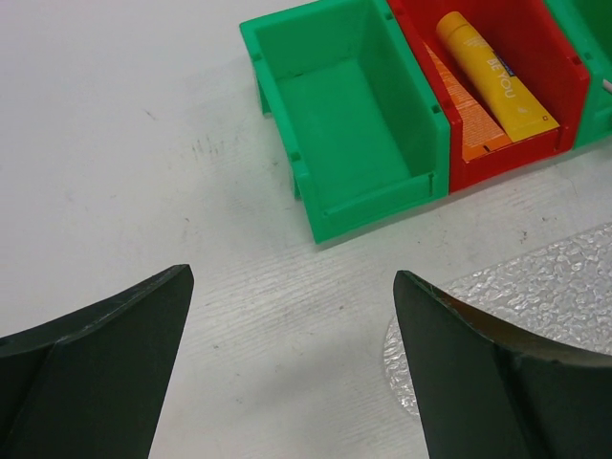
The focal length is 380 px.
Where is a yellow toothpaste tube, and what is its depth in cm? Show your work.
Location: (521, 115)
Endpoints: (479, 91), (507, 66)
Size in the image = sqrt((507 - 479)^2 + (91 - 66)^2) = 38 px
True size: about 3.2 cm
Depth = focal length * true size / size in the image = 380 * 3.2 / 38 = 32.0 cm
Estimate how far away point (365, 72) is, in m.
0.367
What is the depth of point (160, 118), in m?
0.363
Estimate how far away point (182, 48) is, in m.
0.382
